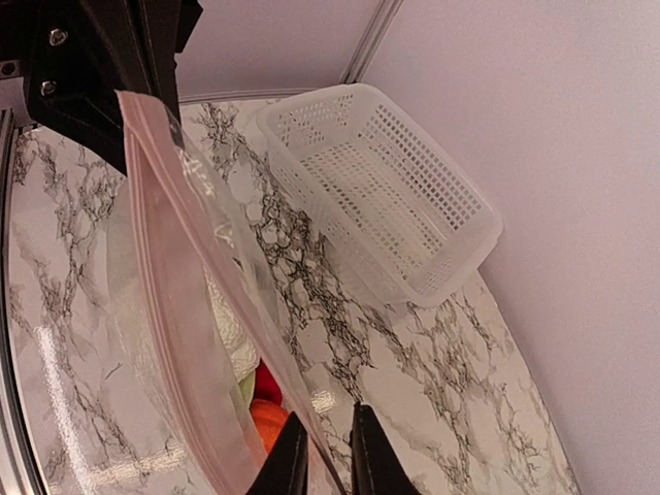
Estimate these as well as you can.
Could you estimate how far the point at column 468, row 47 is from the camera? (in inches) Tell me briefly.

Roughly 20.4 inches from the viewpoint.

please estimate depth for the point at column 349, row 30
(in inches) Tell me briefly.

25.9 inches from the camera.

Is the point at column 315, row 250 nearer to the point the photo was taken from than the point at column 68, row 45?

no

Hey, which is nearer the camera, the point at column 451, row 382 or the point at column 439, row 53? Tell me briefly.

The point at column 451, row 382, it seems.

